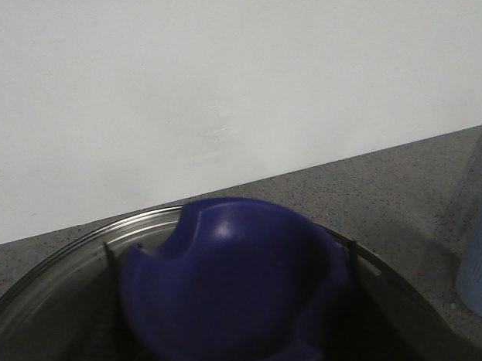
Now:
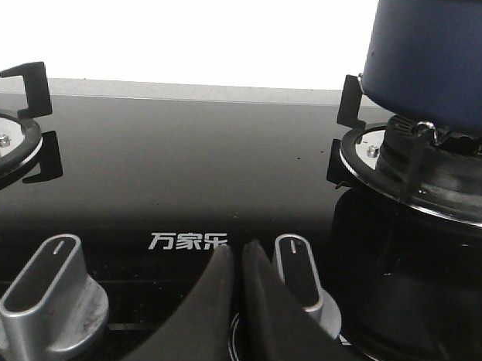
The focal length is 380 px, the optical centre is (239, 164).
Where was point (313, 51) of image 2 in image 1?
[70, 179]
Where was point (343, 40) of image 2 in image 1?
[110, 158]
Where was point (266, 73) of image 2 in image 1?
[3, 222]
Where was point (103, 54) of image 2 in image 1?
out of view
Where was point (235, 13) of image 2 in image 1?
out of view
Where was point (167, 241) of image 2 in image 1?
out of view
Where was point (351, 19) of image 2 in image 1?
[114, 132]
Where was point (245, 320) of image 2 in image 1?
on the gripper
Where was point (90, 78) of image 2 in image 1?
out of view
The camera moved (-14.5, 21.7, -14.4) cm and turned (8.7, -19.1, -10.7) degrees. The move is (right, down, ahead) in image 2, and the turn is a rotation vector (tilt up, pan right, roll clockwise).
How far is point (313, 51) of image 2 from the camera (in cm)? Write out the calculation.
Same point in image 1: (70, 179)
Lens distortion: small
With the camera's turn undone = (70, 179) rotated by (-8.7, 19.1, 10.7) degrees = (200, 216)
Shift in y = 216 - 51 = 165 px
Pixels from centre = 216 - 164 = 52 px
Depth = (focal length * move down - pixels from centre * move ahead) / shift = (380 * 21.7 - 52 * (-14.4)) / 165 = (8246 - (-748.8)) / 165 = 8994.8 / 165 = 54.5 cm
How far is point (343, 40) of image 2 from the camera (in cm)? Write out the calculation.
Same point in image 1: (110, 158)
Lens distortion: small
With the camera's turn undone = (110, 158) rotated by (-8.7, 19.1, 10.7) degrees = (238, 204)
Shift in y = 204 - 40 = 164 px
Pixels from centre = 204 - 164 = 40 px
Depth = (focal length * move down - pixels from centre * move ahead) / shift = (380 * 21.7 - 40 * (-14.4)) / 164 = (8246 - (-576)) / 164 = 8822 / 164 = 53.8 cm
